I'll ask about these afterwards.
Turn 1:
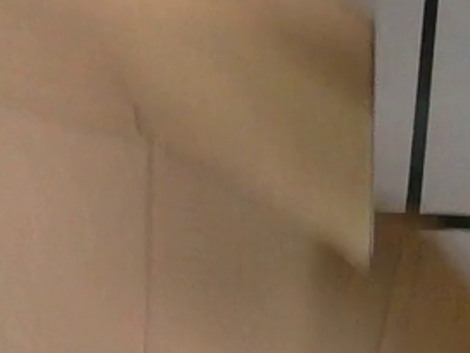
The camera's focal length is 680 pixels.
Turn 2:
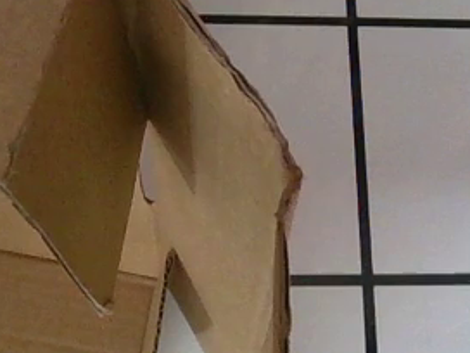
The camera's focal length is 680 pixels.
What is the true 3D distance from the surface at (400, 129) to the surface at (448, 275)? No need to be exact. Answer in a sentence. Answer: That's roughly 6 centimeters.
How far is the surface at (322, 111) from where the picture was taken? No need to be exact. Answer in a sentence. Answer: I'd estimate 25 centimeters.
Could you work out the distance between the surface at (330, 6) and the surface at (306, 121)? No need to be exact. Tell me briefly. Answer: Approximately 5 centimeters.
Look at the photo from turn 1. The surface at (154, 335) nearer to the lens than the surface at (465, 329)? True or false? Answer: false
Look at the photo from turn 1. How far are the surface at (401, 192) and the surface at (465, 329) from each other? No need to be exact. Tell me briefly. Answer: Around 4 centimeters.
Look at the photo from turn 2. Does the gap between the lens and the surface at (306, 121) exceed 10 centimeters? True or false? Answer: true
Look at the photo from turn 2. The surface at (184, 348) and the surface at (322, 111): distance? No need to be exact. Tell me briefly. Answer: Best guess: 10 centimeters.
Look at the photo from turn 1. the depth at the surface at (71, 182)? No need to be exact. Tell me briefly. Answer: About 20 centimeters from the camera.
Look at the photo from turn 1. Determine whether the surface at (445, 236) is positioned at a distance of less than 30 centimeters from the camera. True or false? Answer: true
